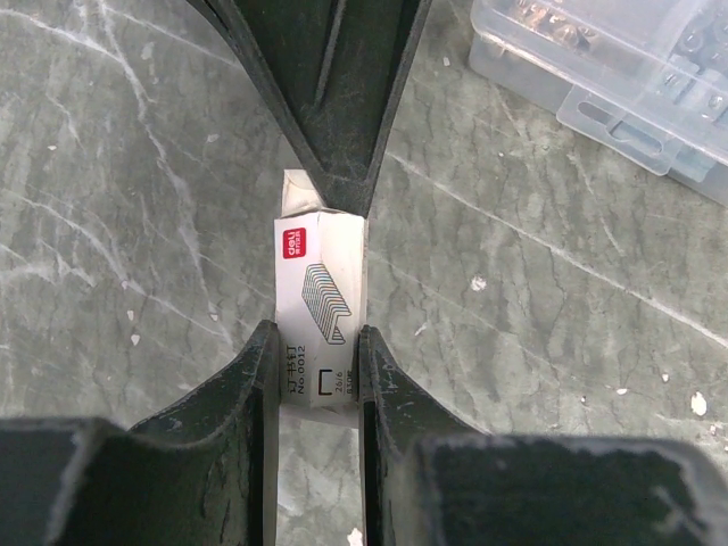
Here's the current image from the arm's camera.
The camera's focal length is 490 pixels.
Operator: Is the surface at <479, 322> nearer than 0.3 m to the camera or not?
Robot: yep
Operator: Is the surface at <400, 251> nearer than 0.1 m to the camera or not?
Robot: nope
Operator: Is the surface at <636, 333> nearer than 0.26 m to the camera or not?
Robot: yep
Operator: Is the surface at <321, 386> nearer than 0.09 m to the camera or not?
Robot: nope
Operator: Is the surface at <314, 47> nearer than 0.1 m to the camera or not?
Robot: nope
